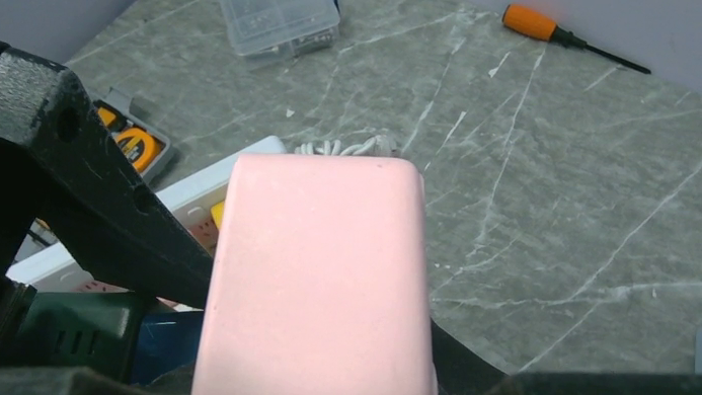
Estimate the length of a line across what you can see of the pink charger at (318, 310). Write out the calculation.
Real span ~ 3.0 cm
Opposite edges: (207, 308), (429, 313)
Apparent span = sqrt((429 - 207)**2 + (313 - 308)**2) = 222 px
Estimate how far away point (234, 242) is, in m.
0.064
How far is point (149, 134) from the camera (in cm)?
50.8
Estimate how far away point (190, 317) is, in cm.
15.2
